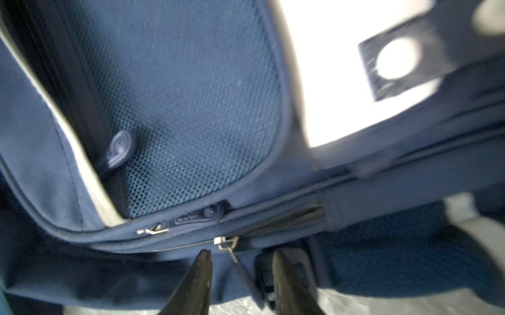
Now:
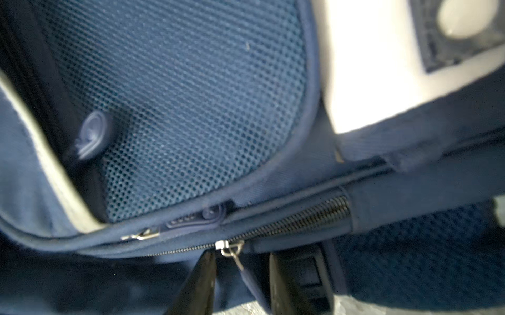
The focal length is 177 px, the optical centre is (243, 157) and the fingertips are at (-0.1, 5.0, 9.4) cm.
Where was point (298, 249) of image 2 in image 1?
[283, 244]
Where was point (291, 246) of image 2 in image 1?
[277, 241]
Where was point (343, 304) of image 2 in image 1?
[331, 300]
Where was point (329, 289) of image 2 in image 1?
[312, 282]
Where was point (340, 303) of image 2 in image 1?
[328, 299]
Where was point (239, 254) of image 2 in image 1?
[234, 249]
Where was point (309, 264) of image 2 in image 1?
[295, 260]
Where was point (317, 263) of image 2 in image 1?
[301, 259]
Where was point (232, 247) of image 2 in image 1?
[228, 242]
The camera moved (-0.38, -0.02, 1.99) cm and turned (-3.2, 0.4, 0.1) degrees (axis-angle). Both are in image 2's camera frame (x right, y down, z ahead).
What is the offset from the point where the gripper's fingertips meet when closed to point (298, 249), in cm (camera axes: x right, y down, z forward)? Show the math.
Same point in image 1: (283, 244)
Lens distortion: small
With the camera's turn undone = (283, 244) rotated by (3.2, -0.4, -0.1) degrees = (281, 232)
Parallax in x = 281 − 298 = -17 px
Pixels from centre = 281 − 243 = 38 px
Depth = (focal length × move right − pixels from centre × move ahead) ÷ parallax = (177 × (-0.38) − 38 × 1.99) ÷ (-17) = (-67.26 − 75.62) ÷ (-17) = -142.88 ÷ (-17) = 8.4 cm
Right of the camera ≈ 2.6 cm
Down from the camera ≈ 4.1 cm
Offset = (right, down, depth) − fingertips = (2.6, 4.1, 8.4) − (-0.1, 5.0, 9.4) = (2.7, -0.9, -1.0) cm
Between the fingers? maybe
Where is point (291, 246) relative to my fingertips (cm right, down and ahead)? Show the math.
Same point in image 1: (277, 241)
Lens distortion: small
With the camera's turn undone = (277, 241) rotated by (3.2, -0.4, -0.1) degrees = (275, 229)
Parallax in y = 229 − 246 = -17 px
Pixels from centre = 229 − 157 = 72 px
Depth = (focal length × move down − pixels from centre × move ahead) ÷ parallax = (177 × (-0.02) − 72 × 1.99) ÷ (-17) = (-3.54 − 143.28) ÷ (-17) = -146.82 ÷ (-17) = 8.6 cm
Right of the camera ≈ 2.3 cm
Down from the camera ≈ 4.1 cm
Offset = (right, down, depth) − fingertips = (2.3, 4.1, 8.6) − (-0.1, 5.0, 9.4) = (2.4, -0.9, -0.8) cm
Between the fingers? maybe
